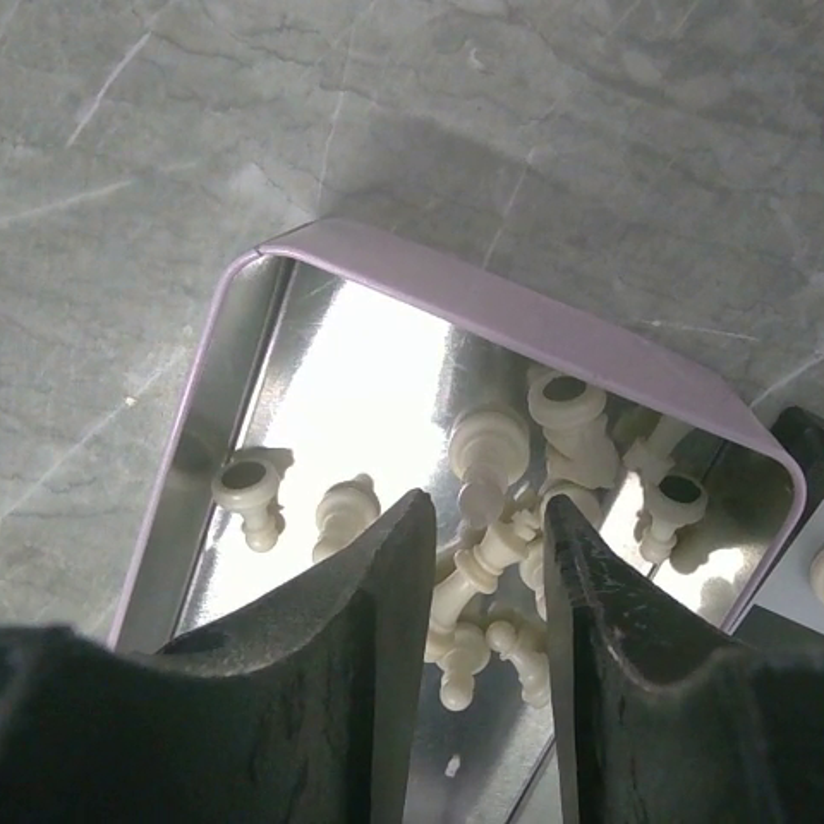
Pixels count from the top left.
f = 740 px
**Question:** Is the robot's tool lined up with the silver tray at pixel (366, 339), allowing 20 mm of error?
A: No
B: Yes
**Answer:** A

**Question:** I need the approach-axis distance from the fingertips to the silver tray at pixel (366, 339).
A: 66 mm
B: 46 mm
**Answer:** B

